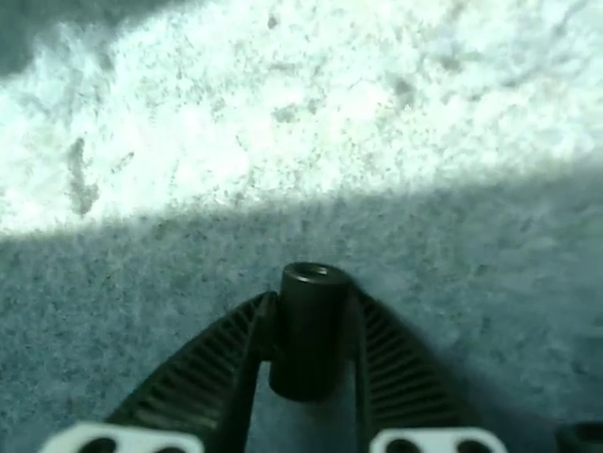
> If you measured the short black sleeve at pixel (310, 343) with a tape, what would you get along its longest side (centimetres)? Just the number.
3.9
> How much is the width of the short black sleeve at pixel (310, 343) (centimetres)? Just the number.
1.7
